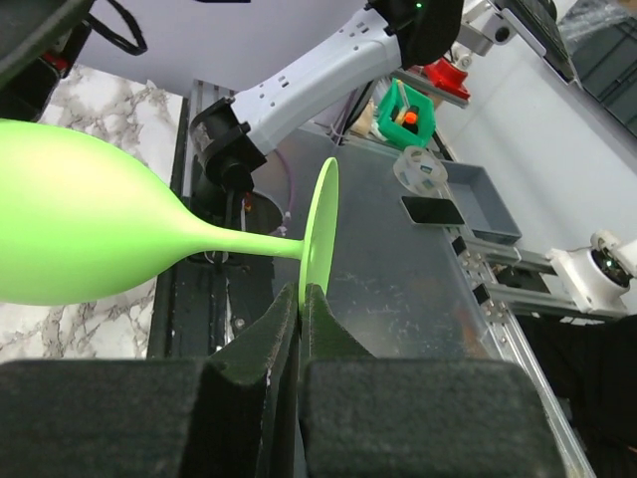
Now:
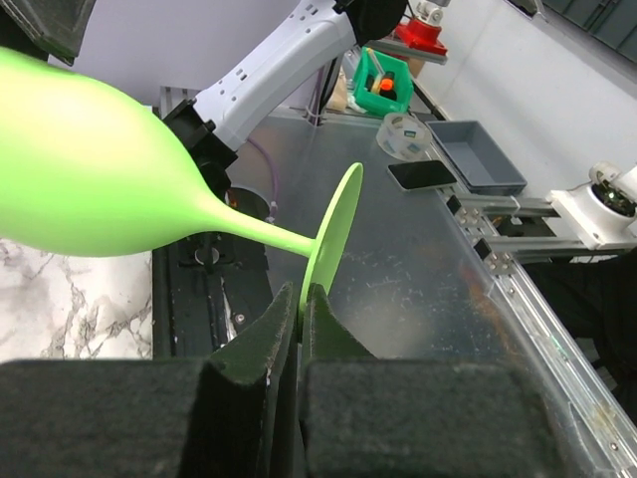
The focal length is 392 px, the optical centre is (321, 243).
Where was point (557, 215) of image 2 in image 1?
[555, 273]
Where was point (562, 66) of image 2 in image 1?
[572, 130]
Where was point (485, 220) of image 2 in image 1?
[486, 266]
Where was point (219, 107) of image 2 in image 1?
[256, 110]
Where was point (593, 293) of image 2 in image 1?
[577, 355]
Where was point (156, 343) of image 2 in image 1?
[152, 334]
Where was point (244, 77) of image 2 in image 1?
[286, 84]
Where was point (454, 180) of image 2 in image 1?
[462, 222]
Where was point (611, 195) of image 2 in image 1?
[609, 263]
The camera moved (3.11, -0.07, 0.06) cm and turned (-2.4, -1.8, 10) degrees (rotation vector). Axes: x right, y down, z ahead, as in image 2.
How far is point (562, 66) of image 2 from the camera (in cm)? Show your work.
Same point in image 1: (572, 130)
Lens distortion: small
With the camera's turn undone = (572, 130) rotated by (2.4, 1.8, -10) degrees = (568, 65)
Shift in x = 568 − 562 = 6 px, too small to triangulate
Estimated depth ≈ 212.6 cm
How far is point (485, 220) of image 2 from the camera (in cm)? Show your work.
Same point in image 1: (486, 266)
Lens distortion: small
With the camera's turn undone = (486, 266) rotated by (2.4, 1.8, -10) degrees = (501, 219)
Shift in x = 501 − 485 = 16 px
Pixels from centre = 501 − 321 = 180 px
Depth = (focal length × move right − pixels from centre × move ahead) / shift = (392 × 3.11 − 180 × 0.06) / 16 = (1219.12 − 10.8) / 16 = 1208.32 / 16 = 75.5 cm
